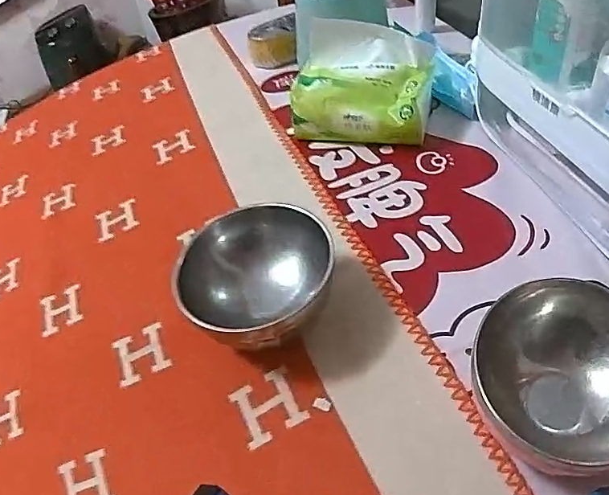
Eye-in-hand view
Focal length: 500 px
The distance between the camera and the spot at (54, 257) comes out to 18.5 inches.
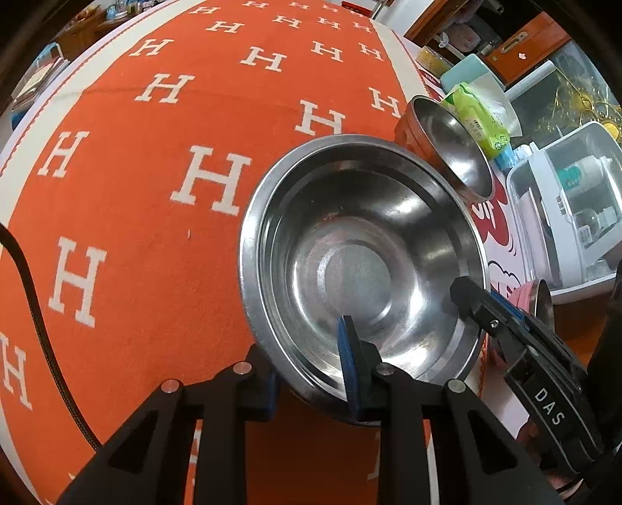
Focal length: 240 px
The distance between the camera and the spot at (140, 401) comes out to 3.5 inches.
